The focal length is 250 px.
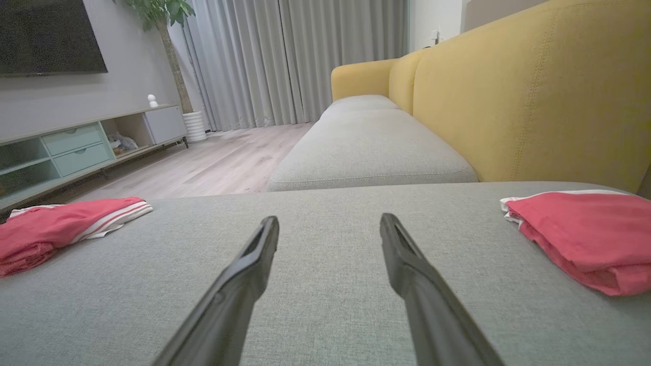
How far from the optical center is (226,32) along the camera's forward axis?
131.48 inches

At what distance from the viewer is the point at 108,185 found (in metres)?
2.009

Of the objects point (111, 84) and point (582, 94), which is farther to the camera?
point (111, 84)

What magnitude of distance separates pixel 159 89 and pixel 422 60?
3.075 meters

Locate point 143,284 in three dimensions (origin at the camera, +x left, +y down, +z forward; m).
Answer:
(0.206, 0.092, 0.279)

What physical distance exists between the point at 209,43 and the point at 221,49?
0.185 meters

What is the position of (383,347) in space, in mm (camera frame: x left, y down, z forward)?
(-44, 110, 191)

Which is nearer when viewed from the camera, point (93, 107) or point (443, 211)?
point (443, 211)

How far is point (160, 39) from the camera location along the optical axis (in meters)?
2.979

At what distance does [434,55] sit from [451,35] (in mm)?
806

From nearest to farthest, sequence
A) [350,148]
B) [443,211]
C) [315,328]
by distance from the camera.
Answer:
[315,328], [443,211], [350,148]

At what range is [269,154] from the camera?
7.564 feet

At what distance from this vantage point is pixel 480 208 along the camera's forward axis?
34.8 cm

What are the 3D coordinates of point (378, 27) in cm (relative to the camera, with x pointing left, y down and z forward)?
(-66.5, -225.7, 316.2)

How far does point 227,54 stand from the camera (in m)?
3.461

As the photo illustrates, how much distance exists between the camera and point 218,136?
11.278ft

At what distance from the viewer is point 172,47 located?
9.419 ft

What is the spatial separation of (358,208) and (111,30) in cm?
342.2

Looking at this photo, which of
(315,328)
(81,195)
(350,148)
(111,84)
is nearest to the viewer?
(315,328)

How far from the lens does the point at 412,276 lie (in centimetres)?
7.9

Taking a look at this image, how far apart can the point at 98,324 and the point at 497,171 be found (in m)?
0.745

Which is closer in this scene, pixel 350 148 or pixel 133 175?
pixel 350 148

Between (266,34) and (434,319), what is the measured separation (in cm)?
405.5
